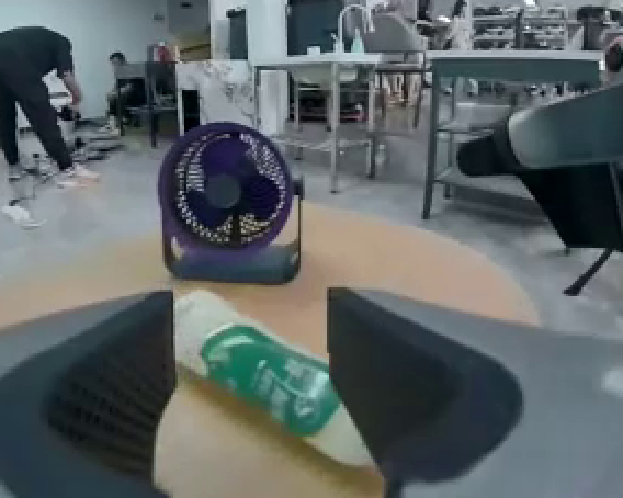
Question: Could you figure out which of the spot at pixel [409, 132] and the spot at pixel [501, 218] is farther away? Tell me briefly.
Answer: The more distant is the spot at pixel [409, 132].

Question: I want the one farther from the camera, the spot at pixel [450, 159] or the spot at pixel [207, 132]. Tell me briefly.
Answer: The more distant is the spot at pixel [450, 159].

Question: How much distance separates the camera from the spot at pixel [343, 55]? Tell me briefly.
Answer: About 1.59 m from the camera.

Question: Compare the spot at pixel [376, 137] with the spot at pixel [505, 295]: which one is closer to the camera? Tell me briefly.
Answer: It looks like the spot at pixel [505, 295] is nearer.

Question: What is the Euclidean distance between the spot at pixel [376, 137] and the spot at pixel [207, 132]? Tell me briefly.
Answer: roughly 1.89 m

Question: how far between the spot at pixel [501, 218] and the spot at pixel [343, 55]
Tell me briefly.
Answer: Approximately 1.18 m.

